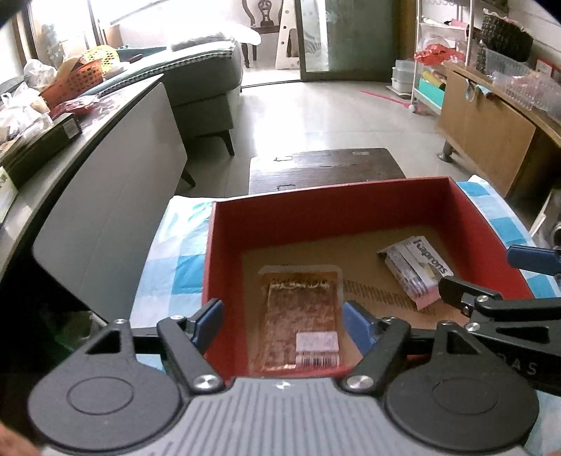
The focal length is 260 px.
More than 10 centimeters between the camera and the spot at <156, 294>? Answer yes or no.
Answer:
yes
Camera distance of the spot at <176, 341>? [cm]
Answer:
8.0 centimeters
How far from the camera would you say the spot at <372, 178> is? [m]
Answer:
0.413 meters
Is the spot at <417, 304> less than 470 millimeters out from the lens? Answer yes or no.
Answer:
yes
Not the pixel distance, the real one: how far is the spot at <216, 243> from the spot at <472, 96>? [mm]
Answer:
811 millimeters
